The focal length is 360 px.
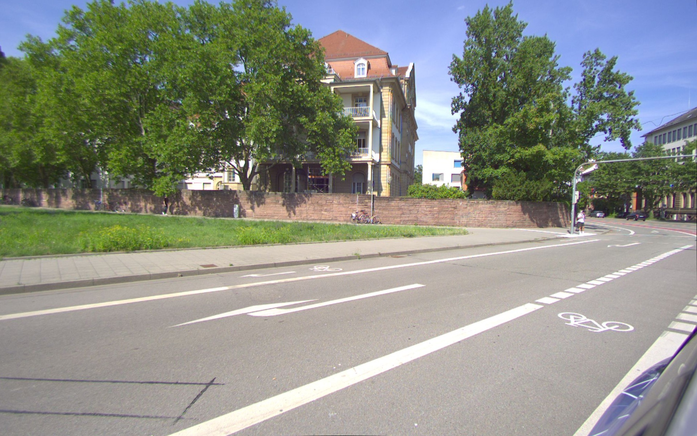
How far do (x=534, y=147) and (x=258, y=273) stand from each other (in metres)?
27.1

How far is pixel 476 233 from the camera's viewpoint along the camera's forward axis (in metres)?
21.7

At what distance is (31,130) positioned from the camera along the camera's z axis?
33.8m

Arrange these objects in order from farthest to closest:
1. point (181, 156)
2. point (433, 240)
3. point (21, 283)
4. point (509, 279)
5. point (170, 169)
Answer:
point (170, 169) > point (181, 156) > point (433, 240) > point (509, 279) > point (21, 283)

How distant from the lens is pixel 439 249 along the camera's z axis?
1440 centimetres

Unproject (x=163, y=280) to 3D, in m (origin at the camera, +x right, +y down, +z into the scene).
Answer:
(-3.78, 1.34, 7.53)

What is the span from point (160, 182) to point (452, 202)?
25.6 meters

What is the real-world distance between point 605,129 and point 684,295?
30.0 metres

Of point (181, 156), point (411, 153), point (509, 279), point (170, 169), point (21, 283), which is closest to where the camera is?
point (21, 283)

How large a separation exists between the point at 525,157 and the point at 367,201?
14.6 meters

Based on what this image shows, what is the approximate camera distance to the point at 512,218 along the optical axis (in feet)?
102

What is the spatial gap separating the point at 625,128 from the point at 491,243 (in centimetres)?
2223

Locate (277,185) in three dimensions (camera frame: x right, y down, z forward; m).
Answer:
(-8.26, -3.44, 44.95)

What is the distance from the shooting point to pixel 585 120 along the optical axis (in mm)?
30792

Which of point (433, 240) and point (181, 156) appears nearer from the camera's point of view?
point (433, 240)

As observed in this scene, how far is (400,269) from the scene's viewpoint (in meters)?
9.48

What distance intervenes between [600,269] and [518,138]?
26406 mm

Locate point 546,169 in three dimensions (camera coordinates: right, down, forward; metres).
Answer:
(19.49, -4.09, 34.71)

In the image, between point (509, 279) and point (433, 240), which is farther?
point (433, 240)

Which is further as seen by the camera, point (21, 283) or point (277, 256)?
point (277, 256)

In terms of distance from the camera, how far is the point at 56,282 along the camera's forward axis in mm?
6676

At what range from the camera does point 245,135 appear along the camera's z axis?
90.0 ft

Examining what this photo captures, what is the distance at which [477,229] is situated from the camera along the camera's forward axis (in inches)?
1008
